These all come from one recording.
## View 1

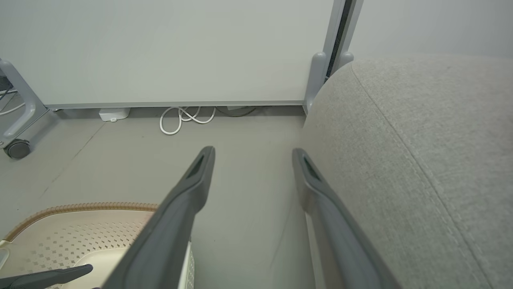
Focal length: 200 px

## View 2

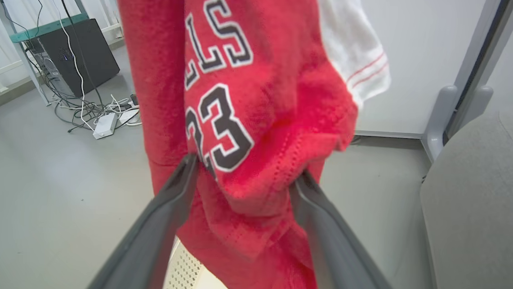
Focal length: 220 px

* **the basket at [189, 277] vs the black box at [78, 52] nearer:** The basket.
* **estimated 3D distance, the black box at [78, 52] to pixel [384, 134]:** 80.5 inches.
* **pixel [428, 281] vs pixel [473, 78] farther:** Pixel [473, 78].
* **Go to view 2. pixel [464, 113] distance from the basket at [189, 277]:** 33.2 inches.
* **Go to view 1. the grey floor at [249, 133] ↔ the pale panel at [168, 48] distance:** 13.7 inches.
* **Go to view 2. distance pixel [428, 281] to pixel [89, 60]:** 89.4 inches.
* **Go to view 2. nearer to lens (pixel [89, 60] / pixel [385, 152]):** Pixel [385, 152].
